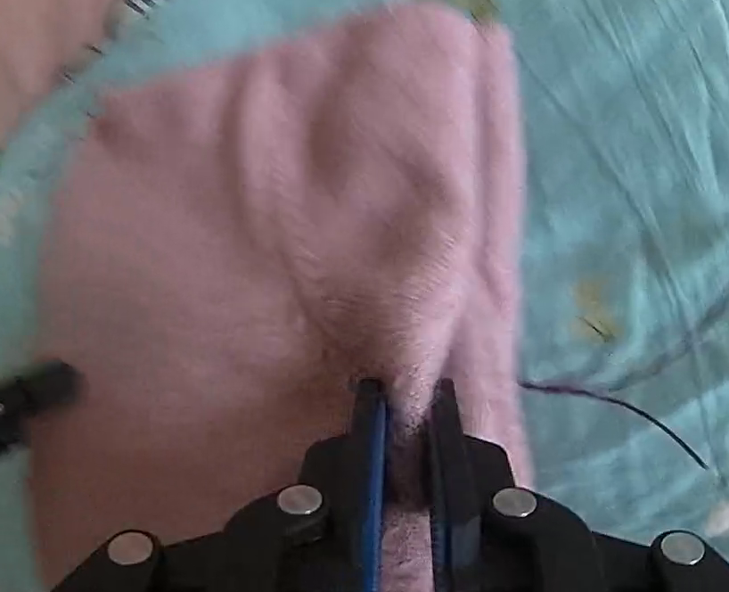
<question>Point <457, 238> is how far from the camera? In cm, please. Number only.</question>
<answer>15.7</answer>
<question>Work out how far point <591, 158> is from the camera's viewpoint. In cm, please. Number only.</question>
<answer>16.0</answer>
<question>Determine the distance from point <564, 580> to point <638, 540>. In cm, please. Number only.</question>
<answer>8.3</answer>
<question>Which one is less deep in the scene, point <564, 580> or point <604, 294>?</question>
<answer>point <564, 580></answer>
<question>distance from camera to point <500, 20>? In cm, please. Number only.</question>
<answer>18.5</answer>
